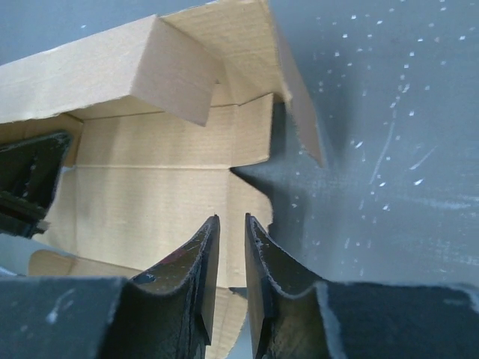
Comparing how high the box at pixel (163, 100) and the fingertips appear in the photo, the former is higher.
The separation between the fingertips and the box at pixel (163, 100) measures 7 cm.
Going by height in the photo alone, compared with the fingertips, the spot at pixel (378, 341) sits lower.
